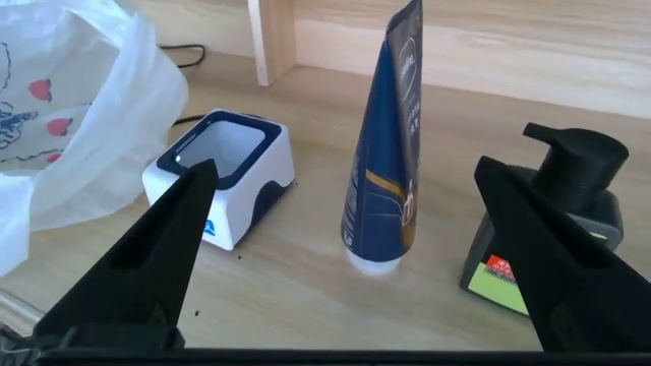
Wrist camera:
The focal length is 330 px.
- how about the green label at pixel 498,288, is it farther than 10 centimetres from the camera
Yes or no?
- Yes
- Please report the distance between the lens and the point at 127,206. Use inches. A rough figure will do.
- 13 inches.
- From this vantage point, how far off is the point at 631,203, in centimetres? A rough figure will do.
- 34 centimetres from the camera.
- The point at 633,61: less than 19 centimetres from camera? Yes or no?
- No
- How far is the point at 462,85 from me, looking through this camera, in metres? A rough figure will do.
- Close to 0.54 metres.
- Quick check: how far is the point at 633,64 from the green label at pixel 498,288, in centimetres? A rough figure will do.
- About 41 centimetres.
